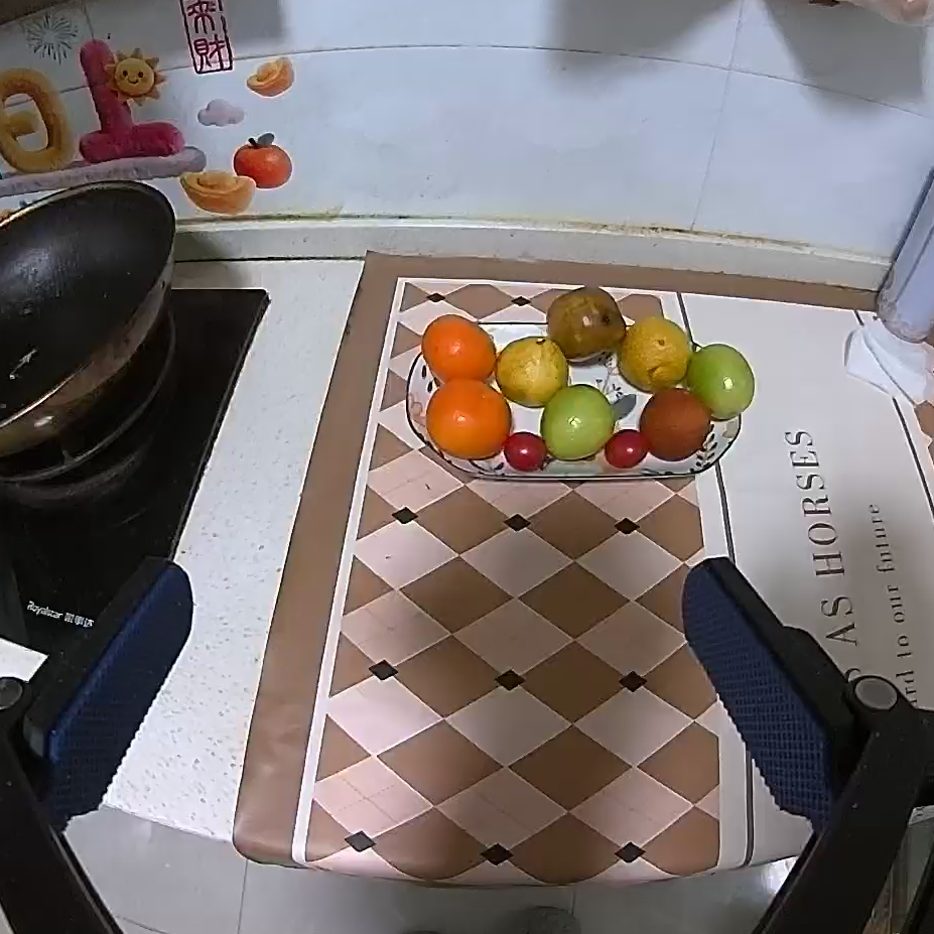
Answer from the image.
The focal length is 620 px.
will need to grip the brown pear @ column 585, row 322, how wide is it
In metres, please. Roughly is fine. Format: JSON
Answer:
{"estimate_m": 0.06}
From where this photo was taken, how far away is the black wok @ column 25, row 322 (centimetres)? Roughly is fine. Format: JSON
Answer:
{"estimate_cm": 51}
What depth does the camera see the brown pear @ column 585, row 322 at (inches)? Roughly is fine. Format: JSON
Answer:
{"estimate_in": 18}
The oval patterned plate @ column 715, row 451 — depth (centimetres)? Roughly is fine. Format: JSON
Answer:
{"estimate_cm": 44}
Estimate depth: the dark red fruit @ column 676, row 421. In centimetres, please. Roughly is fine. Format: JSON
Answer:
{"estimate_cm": 42}
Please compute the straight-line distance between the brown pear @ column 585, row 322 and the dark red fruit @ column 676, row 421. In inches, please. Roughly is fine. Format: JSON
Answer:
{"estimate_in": 4}
